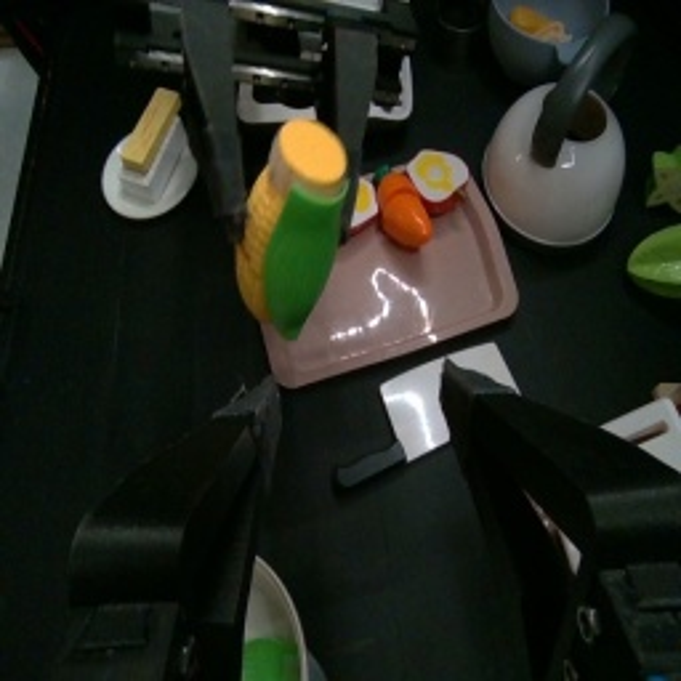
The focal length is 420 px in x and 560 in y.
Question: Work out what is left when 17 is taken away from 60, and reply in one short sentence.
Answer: Taking 17 away from 60 leaves 43.

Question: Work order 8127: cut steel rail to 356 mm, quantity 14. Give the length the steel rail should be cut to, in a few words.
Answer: 356 mm

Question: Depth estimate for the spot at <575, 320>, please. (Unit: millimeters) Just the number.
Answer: 340

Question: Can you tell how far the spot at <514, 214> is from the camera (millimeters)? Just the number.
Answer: 356

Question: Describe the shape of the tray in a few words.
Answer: Rectangular with rounded corners.

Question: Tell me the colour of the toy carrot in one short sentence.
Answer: The toy carrot is orange.

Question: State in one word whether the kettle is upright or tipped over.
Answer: Upright

